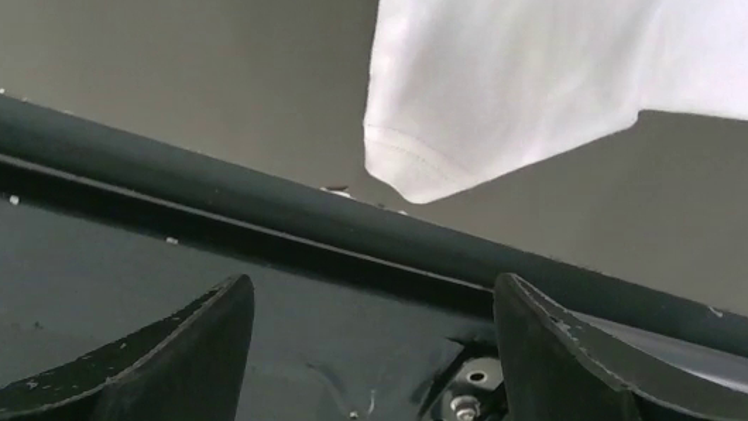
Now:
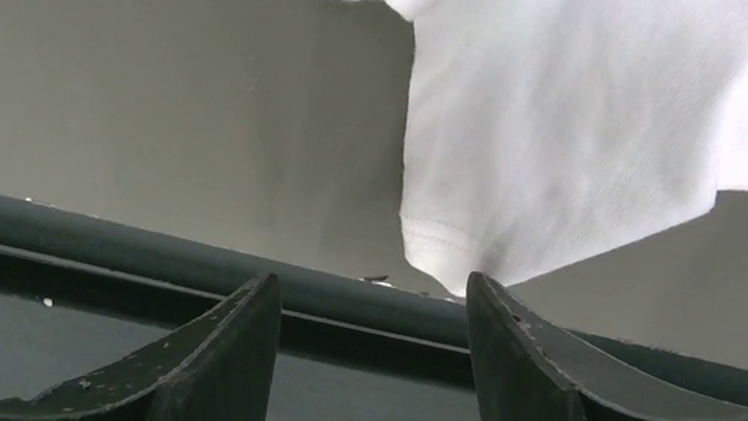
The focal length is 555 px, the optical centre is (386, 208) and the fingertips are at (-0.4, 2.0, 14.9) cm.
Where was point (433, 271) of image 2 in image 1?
[391, 180]
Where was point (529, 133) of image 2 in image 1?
[484, 48]
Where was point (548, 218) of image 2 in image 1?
[495, 128]
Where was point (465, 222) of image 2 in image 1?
[422, 132]
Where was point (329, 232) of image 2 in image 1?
[294, 132]
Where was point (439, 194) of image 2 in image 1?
[401, 105]
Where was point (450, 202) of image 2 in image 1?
[410, 112]
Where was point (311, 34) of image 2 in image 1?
out of view
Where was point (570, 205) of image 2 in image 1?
[515, 116]
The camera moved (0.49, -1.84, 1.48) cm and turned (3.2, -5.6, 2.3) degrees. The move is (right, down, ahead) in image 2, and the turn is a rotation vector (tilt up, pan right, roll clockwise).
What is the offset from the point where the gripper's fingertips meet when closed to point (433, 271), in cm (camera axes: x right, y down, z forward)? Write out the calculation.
Same point in image 1: (391, 180)
Lens distortion: small
Without the rotation = (391, 180) rotated by (-3.2, 5.6, -2.3) degrees = (445, 210)
Shift in y = 210 - 271 = -61 px
Pixels from centre = 210 - 208 = 2 px
Depth = (focal length × move down - pixels from centre × move ahead) / shift = (555 × (-1.84) - 2 × 1.48) / (-61) = (-1021.2 - 2.96) / (-61) = -1024.16 / (-61) = 16.8 cm
Right of the camera = (x - centre x) × depth / focal length = (433 - 386) × 16.8 / 555 = 1.4 cm
Down from the camera = (y - centre y) × depth / focal length = (271 - 208) × 16.8 / 555 = 1.9 cm
From the fingertips = (right, down, depth) - fingertips = (1.4, 1.9, 16.8) - (-0.4, 2.0, 14.9) = (1.8, -0.1, 1.9) cm
Between the fingers? maybe
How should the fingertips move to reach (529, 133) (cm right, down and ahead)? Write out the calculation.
Same point in image 1: (484, 48)
Lens distortion: small
Without the rotation = (484, 48) rotated by (-3.2, 5.6, -2.3) degrees = (533, 73)
Shift in y = 73 - 133 = -60 px
Pixels from centre = 73 - 208 = -135 px
Depth = (focal length × move down - pixels from centre × move ahead) / shift = (555 × (-1.84) - (-135) × 1.48) / (-60) = (-1021.2 - (-199.8)) / (-60) = -821.4 / (-60) = 13.7 cm
Right of the camera = (x - centre x) × depth / focal length = (529 - 386) × 13.7 / 555 = 3.5 cm
Down from the camera = (y - centre y) × depth / focal length = (133 - 208) × 13.7 / 555 = -1.9 cm
From the fingertips = (right, down, depth) - fingertips = (3.5, -1.9, 13.7) - (-0.4, 2.0, 14.9) = (3.9, -3.9, -1.2) cm
Between the fingers? no
